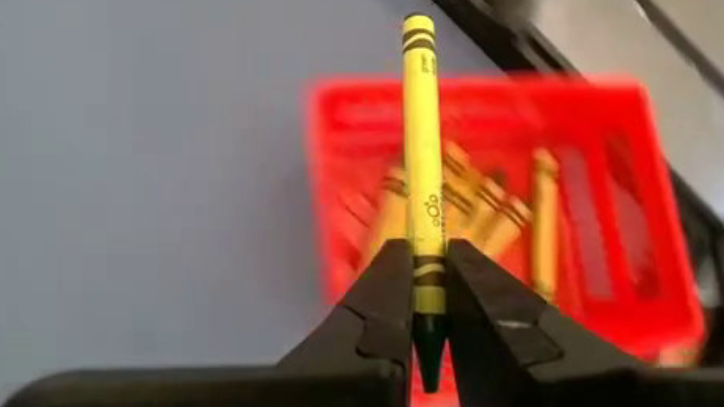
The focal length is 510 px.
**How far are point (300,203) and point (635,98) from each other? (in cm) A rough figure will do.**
16 cm

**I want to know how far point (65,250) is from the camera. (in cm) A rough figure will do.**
20 cm

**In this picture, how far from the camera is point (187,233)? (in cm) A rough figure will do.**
21 cm

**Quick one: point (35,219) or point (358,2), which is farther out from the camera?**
Point (358,2)

